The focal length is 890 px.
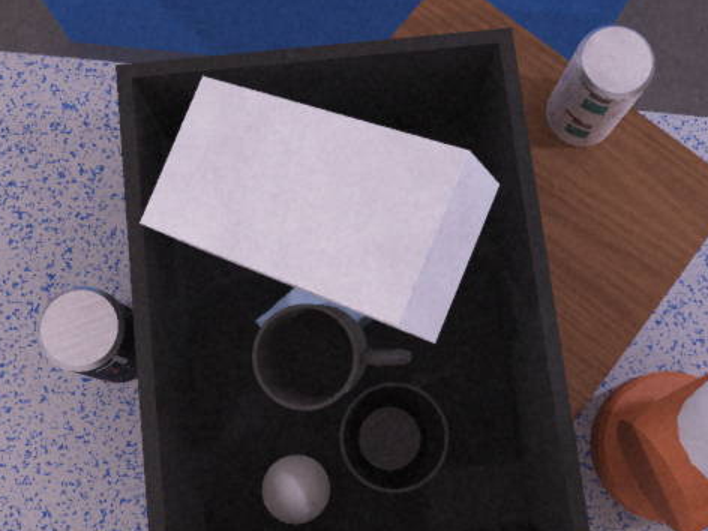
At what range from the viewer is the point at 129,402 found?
0.79 m

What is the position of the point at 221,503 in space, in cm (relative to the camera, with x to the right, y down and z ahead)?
(-11.5, 20.6, 76.7)

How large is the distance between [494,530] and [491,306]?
19.7cm

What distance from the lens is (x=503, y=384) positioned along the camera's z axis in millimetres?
788

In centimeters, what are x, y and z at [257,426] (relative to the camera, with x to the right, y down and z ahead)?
(-8.5, 14.2, 78.0)

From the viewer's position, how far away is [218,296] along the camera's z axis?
0.80m

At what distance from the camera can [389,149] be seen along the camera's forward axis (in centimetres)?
56.9

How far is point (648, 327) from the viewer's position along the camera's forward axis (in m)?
0.80

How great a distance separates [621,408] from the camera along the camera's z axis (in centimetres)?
75.3

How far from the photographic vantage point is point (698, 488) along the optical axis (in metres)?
0.61

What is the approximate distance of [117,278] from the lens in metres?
0.81

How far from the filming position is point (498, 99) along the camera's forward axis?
0.70 meters

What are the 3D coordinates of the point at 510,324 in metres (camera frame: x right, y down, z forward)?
(0.133, 0.050, 0.746)
